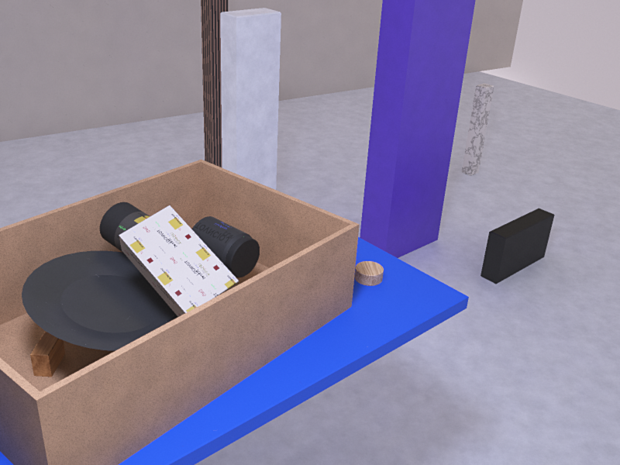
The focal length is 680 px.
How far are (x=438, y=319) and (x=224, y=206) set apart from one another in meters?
0.476

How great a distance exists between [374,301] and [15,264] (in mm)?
627

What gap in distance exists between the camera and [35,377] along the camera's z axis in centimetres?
102.9

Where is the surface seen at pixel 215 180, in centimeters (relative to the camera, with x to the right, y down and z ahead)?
(-18.8, -10.3, 136.0)

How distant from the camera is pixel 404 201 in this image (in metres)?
2.798

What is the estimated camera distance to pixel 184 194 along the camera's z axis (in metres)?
1.367

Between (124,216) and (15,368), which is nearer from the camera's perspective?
(15,368)

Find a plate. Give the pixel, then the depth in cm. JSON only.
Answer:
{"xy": [94, 300], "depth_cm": 105.3}

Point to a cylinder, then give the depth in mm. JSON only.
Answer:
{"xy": [369, 273], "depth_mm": 1303}

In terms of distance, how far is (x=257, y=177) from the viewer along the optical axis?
2.533 m

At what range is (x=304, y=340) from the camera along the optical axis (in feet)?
3.762

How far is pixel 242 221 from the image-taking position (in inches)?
53.02

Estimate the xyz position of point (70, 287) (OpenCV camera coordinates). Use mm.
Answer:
(-376, 86, 1066)

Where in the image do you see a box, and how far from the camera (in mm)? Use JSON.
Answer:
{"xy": [176, 261], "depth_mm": 1000}

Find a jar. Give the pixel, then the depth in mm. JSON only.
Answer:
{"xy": [229, 245], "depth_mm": 1179}

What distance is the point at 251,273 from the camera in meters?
1.322

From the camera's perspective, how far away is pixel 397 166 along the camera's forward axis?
2.672 m

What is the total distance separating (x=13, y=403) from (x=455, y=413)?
156.7cm

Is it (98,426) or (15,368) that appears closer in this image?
(98,426)

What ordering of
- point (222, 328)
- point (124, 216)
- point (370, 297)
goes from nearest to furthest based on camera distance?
point (222, 328)
point (124, 216)
point (370, 297)

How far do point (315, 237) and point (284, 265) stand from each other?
0.681 ft
